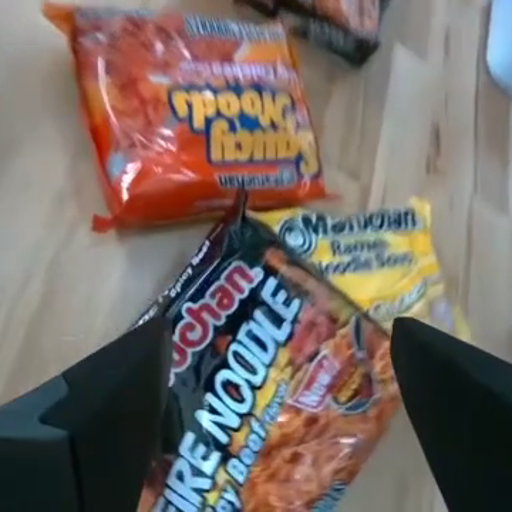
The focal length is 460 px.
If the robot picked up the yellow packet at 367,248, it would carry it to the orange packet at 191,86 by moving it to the left in the frame.
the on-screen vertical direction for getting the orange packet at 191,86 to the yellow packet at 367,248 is down
